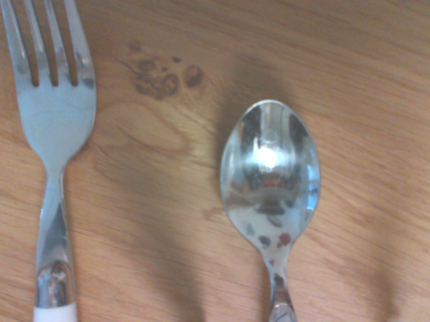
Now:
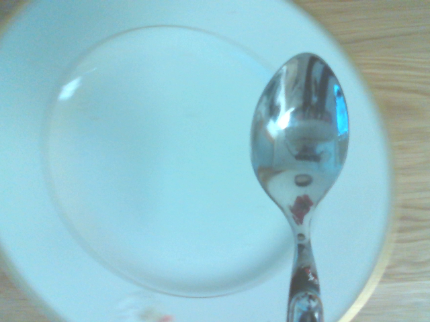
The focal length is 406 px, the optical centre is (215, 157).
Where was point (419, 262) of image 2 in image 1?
out of view
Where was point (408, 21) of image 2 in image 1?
out of view
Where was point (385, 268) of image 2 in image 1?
out of view
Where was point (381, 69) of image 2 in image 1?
out of view
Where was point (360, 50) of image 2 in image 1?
out of view
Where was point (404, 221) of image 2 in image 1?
out of view
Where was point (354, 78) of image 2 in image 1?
out of view
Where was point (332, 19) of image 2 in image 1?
out of view
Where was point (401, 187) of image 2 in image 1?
out of view
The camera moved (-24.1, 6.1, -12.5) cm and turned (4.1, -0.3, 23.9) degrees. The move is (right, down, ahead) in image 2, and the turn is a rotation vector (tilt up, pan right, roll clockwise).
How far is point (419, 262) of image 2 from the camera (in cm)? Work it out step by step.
Match in image 1: out of view, so can't triangulate
Depth by eye ~ 23.9 cm
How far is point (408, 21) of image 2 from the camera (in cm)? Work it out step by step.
Match in image 1: out of view, so can't triangulate
Depth by eye ~ 24.3 cm
